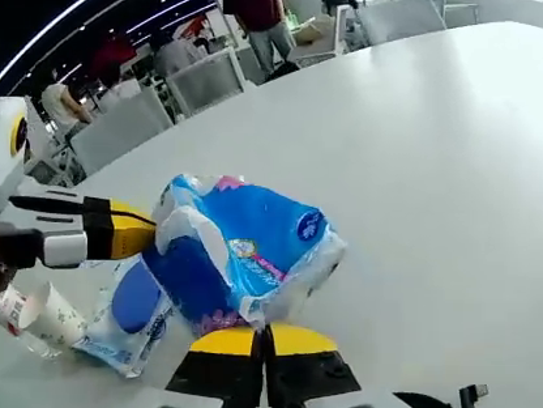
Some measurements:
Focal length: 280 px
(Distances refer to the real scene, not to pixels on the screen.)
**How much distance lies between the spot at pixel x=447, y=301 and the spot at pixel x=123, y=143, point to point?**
~121.6 cm.

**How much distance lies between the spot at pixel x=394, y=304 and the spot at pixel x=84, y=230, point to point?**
~23.5 cm.

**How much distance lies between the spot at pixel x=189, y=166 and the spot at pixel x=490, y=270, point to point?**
~53.9 cm.

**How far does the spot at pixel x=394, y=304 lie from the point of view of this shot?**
~19.7 cm.

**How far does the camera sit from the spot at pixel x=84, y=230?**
~15.2 cm.

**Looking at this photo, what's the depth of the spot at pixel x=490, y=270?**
~17.6 cm.

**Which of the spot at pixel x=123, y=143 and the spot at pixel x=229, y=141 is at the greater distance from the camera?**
The spot at pixel x=123, y=143.

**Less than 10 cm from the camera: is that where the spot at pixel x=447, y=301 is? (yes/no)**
No.

